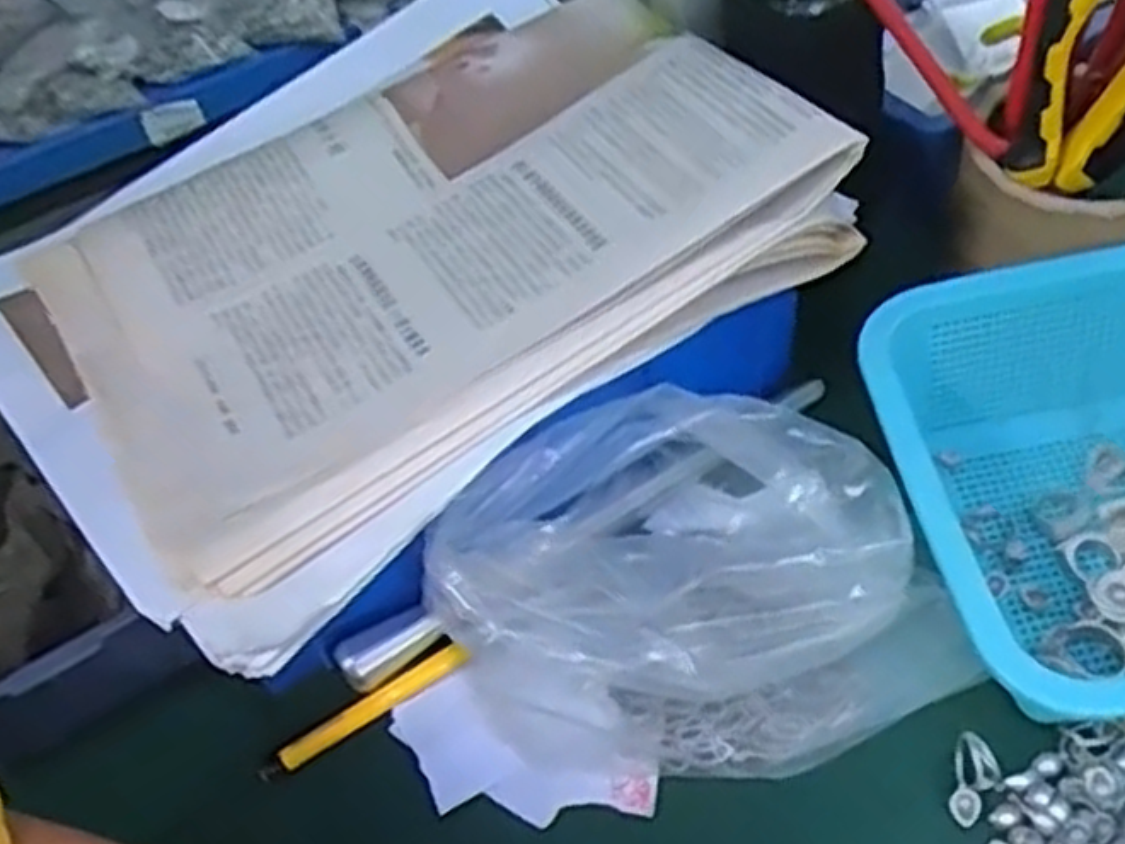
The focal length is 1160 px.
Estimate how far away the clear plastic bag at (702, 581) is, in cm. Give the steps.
Endpoints: (481, 699), (898, 488)
True size ≈ 17.7 cm
Size in the image = sqrt((898 - 481)^2 + (699 - 488)^2) = 467 px
Distance = focal length * true size / size in the image = 1160 * 17.7 / 467 = 44.0 cm
